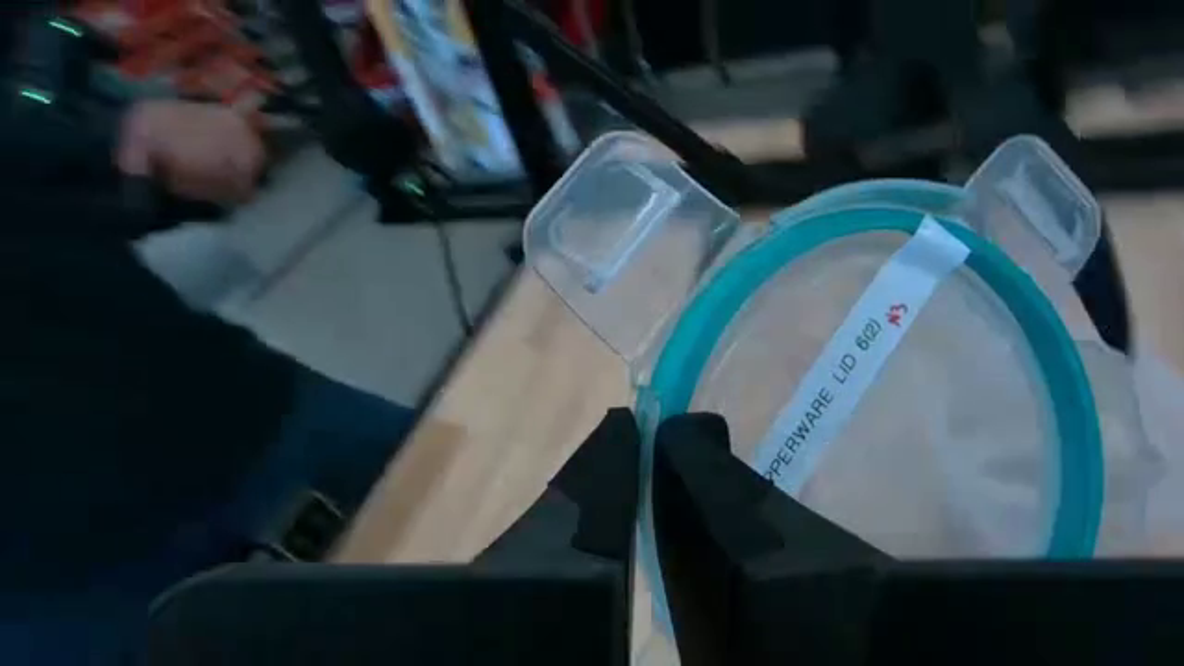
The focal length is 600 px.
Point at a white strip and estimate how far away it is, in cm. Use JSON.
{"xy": [811, 419], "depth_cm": 11.5}
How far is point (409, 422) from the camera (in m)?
0.515
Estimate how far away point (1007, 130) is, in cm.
18.6
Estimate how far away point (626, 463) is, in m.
0.082
